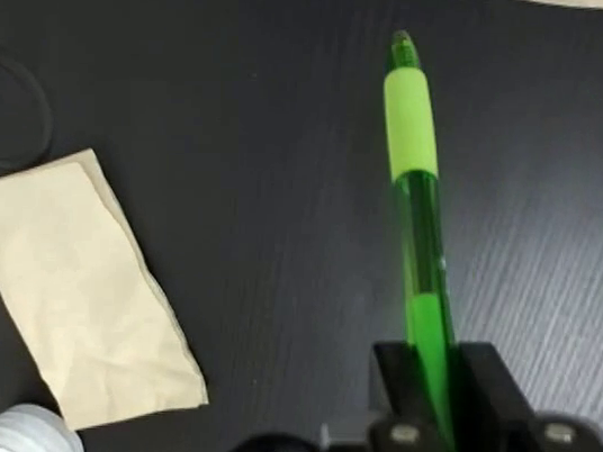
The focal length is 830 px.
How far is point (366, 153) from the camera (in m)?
0.39
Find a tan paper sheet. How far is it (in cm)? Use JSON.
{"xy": [42, 217], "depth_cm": 46.5}
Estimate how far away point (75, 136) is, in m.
0.43
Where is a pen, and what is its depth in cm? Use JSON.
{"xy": [406, 88], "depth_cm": 18.9}
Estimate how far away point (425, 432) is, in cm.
12.7
